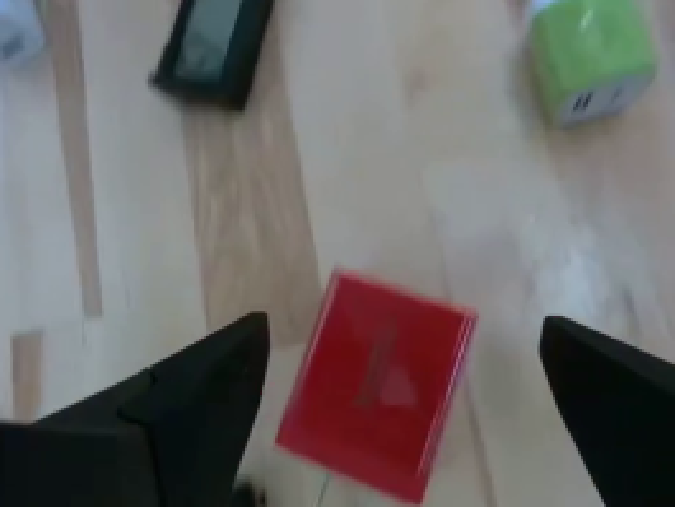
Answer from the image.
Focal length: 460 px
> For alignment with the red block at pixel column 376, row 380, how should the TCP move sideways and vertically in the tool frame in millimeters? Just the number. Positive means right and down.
-8, +21
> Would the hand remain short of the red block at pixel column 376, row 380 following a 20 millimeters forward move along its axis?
no
